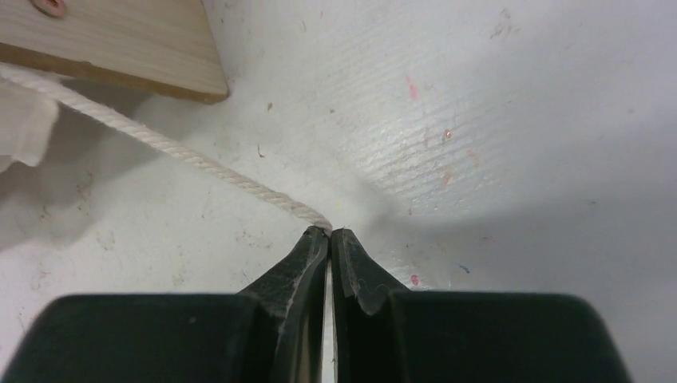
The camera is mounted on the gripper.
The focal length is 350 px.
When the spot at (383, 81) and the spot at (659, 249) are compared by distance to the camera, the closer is the spot at (659, 249).
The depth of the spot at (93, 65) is 15 cm.
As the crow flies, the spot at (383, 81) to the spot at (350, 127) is 3 cm.
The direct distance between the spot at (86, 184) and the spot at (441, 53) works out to 30 cm.
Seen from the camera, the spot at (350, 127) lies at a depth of 19 cm.
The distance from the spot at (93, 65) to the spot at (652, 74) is 23 cm.
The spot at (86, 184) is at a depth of 30 cm.
